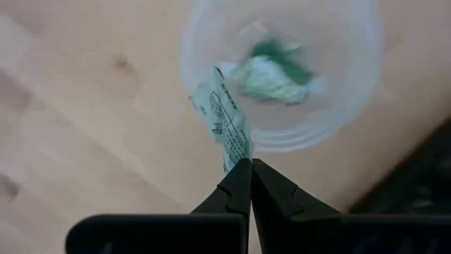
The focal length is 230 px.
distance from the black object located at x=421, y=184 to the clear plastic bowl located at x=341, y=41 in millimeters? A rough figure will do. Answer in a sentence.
The Euclidean distance from the black object located at x=421, y=184 to the clear plastic bowl located at x=341, y=41 measures 122 millimetres.
